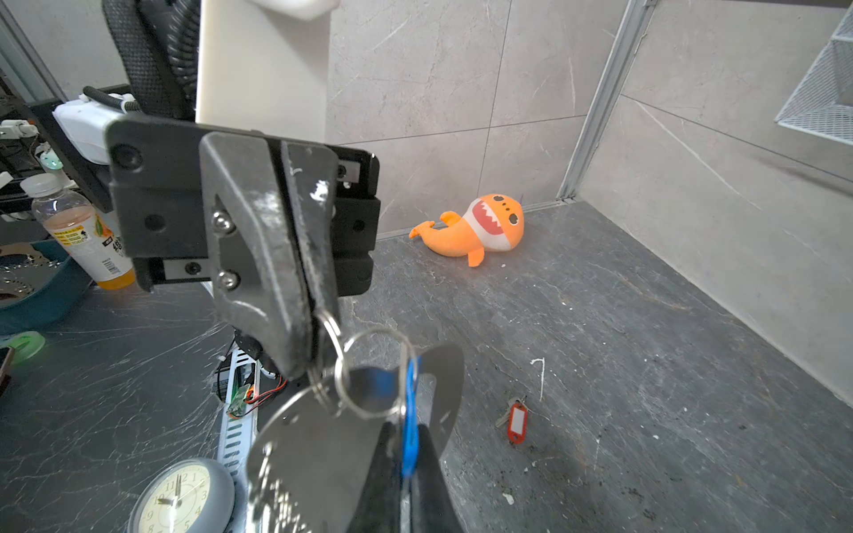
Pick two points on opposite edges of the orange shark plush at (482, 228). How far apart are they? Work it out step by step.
Real span ≈ 19.0 cm
Endpoints: (434, 251), (522, 210)
Span in pixels = sqrt((522 - 434)^2 + (251 - 210)^2) = 97 px
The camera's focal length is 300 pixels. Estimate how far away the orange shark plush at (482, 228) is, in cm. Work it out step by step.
Distance from the camera = focal length * real span / span in pixels = 300 * 19.0 / 97 = 58.8 cm
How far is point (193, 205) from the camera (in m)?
0.113
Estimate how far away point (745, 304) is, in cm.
52.7
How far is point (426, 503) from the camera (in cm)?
6.2
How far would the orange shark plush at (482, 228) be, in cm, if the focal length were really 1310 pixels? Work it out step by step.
Distance from the camera = focal length * real span / span in pixels = 1310 * 19.0 / 97 = 256.6 cm
